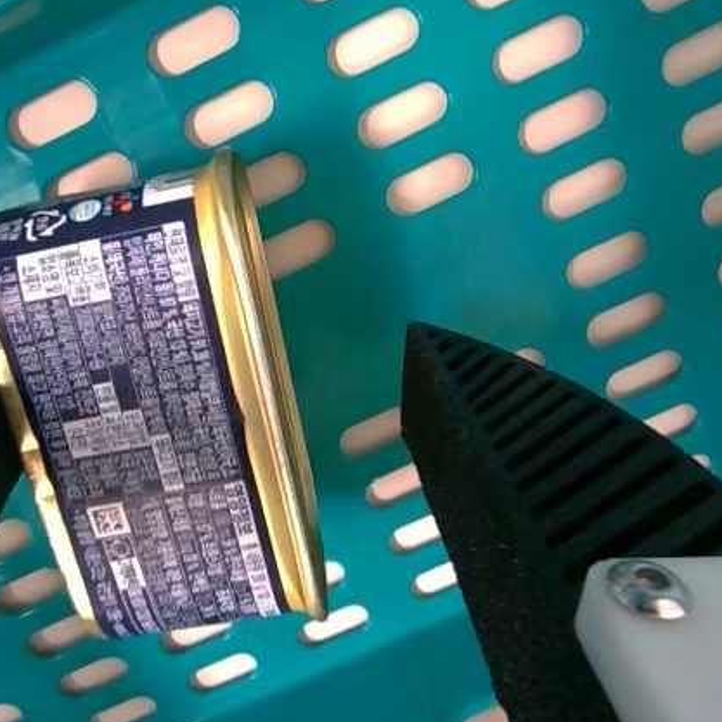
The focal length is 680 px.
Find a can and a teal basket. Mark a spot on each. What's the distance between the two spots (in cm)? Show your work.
Can: at (123, 303), depth ~ 11.8 cm
Teal basket: at (586, 187), depth ~ 17.0 cm
Gap in the image plane ~ 11.0 cm
Depth gap = 17.0 - 11.8 = 5.2 cm
Straight-line distance = sqrt(gap in the image plane**2 + depth gap**2) = sqrt(11.0**2 + 5.2**2) = 12.2 cm
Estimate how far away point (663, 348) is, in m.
0.185
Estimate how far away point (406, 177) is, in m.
0.167
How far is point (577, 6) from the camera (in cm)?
15.8
